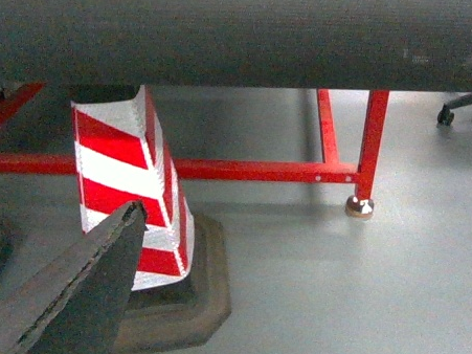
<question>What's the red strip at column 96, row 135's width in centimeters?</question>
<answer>About 5.3 centimetres, judging by the image.</answer>
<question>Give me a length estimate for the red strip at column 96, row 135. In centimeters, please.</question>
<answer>13.0 centimetres, roughly.</answer>
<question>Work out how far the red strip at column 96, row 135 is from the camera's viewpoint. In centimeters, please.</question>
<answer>It's about 73.6 centimetres away.</answer>
